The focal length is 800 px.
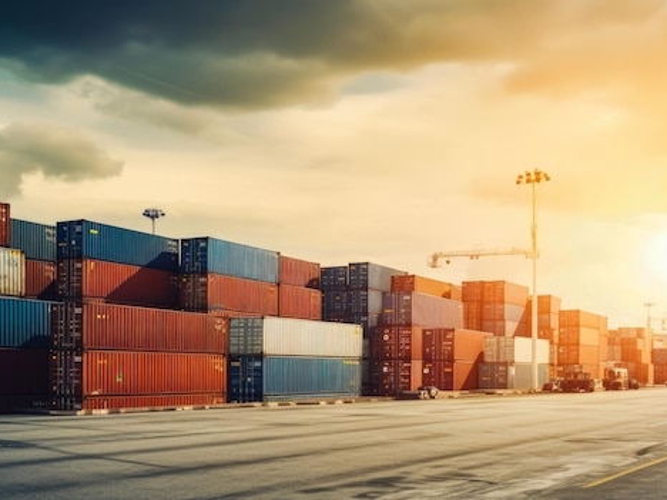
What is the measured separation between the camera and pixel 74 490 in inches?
578

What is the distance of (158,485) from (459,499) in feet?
18.8

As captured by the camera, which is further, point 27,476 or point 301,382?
point 301,382

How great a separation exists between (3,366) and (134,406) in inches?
261

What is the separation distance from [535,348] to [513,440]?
163 ft

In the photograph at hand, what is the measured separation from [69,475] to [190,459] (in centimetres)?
345

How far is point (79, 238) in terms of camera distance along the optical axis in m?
45.0

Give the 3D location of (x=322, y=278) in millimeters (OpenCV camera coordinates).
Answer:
(-887, 2404, 67537)

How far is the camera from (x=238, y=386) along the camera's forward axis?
161ft

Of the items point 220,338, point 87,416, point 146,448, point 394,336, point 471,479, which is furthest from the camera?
point 394,336

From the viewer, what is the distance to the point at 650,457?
19925 mm

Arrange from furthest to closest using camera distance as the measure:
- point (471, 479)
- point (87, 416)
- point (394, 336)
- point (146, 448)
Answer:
point (394, 336)
point (87, 416)
point (146, 448)
point (471, 479)

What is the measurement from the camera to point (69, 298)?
149ft

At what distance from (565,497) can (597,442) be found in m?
11.3

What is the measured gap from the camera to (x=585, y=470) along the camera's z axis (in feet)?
57.5

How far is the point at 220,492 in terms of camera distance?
14.6 meters

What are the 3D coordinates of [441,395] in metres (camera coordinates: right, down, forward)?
(8.60, 11.62, 63.69)

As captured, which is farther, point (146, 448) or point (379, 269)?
point (379, 269)

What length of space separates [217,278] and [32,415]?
1595cm

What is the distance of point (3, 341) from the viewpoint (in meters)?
39.0

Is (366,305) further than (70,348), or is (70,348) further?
(366,305)

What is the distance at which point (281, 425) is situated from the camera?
104ft

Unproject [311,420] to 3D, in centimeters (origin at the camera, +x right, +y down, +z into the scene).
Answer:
(-94, 730, 3426)
